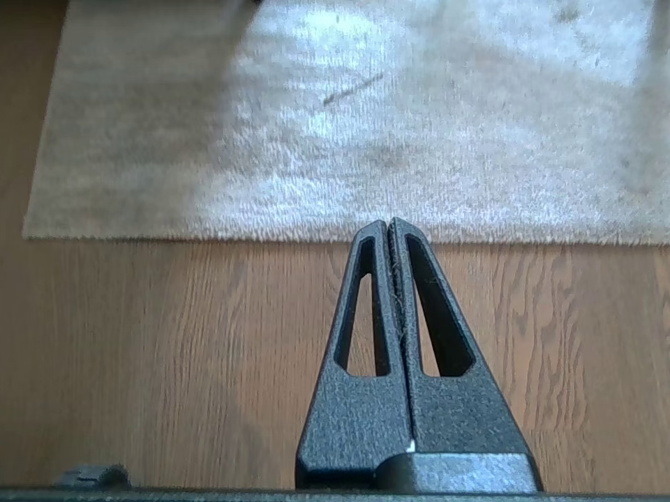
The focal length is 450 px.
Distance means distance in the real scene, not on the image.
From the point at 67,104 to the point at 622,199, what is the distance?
917mm

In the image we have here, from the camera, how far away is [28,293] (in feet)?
2.301

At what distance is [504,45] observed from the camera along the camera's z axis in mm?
763

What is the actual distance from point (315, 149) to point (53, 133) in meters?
0.435

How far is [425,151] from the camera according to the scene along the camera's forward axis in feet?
2.359

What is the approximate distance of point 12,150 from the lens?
760mm

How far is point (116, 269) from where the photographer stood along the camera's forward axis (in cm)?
70.4

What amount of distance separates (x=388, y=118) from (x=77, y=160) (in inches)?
20.06

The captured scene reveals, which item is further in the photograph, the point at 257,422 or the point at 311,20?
the point at 311,20

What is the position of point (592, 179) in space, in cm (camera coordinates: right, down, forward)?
(40.8, -11.3, 69.6)

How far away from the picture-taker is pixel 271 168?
0.723m

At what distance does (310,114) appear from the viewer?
74.4 cm

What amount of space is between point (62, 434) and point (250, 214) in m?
0.411

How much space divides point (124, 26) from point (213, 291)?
50.4cm

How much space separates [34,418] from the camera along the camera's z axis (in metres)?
0.655

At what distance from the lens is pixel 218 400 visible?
64.8cm

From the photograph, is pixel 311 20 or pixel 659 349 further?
pixel 311 20

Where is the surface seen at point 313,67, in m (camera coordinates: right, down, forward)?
(-0.037, -0.312, 0.767)

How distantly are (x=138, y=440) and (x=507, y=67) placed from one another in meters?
0.819

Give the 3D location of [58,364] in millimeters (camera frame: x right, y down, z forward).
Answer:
(-405, 167, 673)
